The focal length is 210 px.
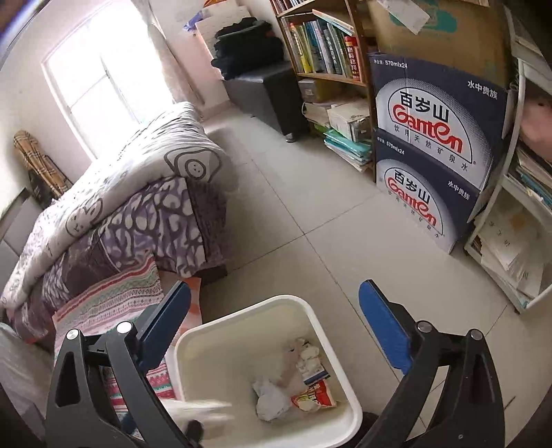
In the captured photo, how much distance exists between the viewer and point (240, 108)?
67.35 inches

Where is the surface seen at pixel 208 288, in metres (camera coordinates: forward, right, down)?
(0.647, -0.220, 0.207)

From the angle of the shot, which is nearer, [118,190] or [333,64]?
[118,190]

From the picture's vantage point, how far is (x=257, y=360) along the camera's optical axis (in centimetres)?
41.3

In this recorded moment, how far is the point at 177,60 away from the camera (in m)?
1.51

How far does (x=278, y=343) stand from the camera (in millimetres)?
392

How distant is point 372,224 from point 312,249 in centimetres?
20.4

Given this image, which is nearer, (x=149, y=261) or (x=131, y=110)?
(x=149, y=261)

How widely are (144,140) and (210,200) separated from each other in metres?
0.55

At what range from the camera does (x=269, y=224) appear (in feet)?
2.47

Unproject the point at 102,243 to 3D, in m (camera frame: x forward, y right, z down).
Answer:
(0.412, -0.449, 0.047)

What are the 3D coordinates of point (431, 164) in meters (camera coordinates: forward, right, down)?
(0.399, 0.376, -0.147)

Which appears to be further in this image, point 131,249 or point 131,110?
point 131,110

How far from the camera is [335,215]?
0.69 meters

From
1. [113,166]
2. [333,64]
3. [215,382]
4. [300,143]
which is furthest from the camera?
[300,143]

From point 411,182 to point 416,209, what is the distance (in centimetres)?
8.8

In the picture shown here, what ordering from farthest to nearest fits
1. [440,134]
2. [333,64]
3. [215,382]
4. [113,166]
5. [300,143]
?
1. [300,143]
2. [333,64]
3. [113,166]
4. [440,134]
5. [215,382]

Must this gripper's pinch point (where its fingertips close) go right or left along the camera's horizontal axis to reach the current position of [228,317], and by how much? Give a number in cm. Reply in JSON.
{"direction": "left", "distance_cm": 6.8}

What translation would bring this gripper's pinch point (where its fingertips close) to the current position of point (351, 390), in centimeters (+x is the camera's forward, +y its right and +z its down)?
(4.4, 8.2, 14.8)

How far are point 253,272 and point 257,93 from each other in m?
0.91

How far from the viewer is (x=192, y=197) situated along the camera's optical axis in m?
0.47

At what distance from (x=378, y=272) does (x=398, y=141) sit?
0.36 m

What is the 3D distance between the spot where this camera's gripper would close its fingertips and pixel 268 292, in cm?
48.0

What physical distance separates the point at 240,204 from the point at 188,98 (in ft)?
5.53

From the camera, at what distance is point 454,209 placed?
1.254 feet

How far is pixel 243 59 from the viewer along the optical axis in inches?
44.97

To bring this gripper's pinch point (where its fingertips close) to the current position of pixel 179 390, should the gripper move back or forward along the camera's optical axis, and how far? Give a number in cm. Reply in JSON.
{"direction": "forward", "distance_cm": 8.6}
